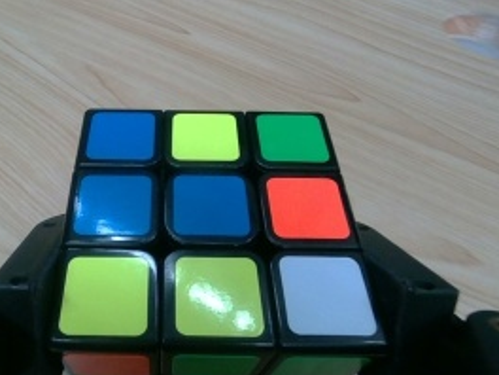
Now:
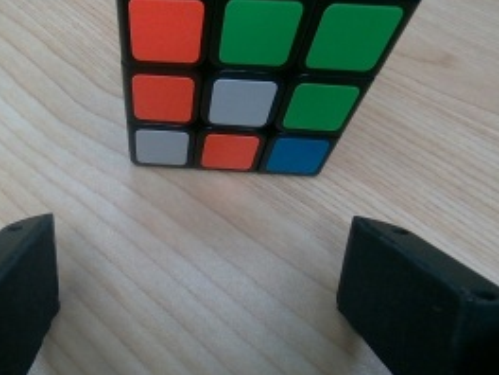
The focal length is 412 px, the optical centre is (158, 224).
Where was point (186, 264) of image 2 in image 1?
hidden
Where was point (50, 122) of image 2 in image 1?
out of view
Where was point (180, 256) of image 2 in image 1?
hidden
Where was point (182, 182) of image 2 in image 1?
hidden
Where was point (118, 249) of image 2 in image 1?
out of view
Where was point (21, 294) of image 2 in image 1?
on the gripper
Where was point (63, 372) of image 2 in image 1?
out of view
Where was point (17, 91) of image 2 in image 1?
out of view
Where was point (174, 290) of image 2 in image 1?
out of view
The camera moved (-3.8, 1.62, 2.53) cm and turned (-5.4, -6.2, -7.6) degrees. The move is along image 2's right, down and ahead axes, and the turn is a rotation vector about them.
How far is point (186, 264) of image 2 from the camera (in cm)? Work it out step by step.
Same point in image 1: hidden, so can't triangulate
Depth by eye ≈ 10.8 cm
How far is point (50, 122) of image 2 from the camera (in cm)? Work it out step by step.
Same point in image 1: out of view, so can't triangulate
Depth by eye ≈ 13.2 cm
